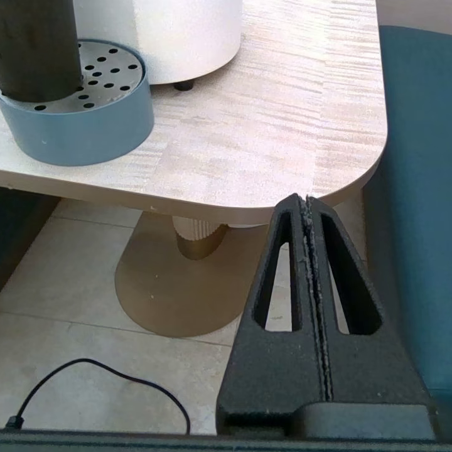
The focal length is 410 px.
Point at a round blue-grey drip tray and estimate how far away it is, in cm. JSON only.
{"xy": [80, 129], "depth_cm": 30.5}
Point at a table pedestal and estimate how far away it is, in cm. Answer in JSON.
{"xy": [181, 294], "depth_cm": 109.4}
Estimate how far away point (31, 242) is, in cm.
113.6
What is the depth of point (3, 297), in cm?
104.6
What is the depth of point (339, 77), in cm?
46.1
